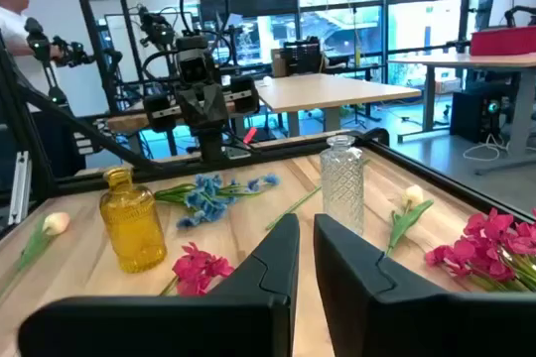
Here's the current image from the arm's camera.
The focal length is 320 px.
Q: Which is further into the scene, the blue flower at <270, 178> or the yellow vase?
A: the blue flower
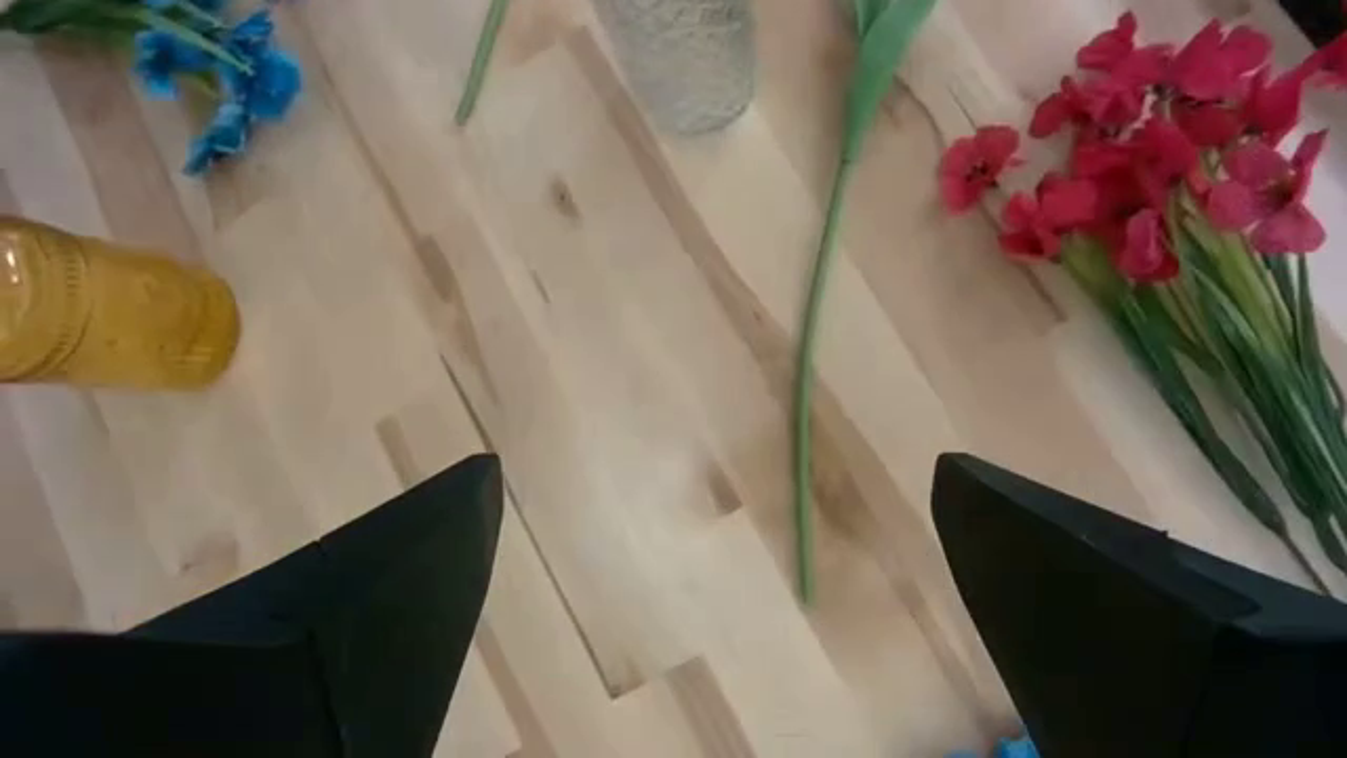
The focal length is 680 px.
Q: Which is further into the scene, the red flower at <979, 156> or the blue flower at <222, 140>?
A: the blue flower
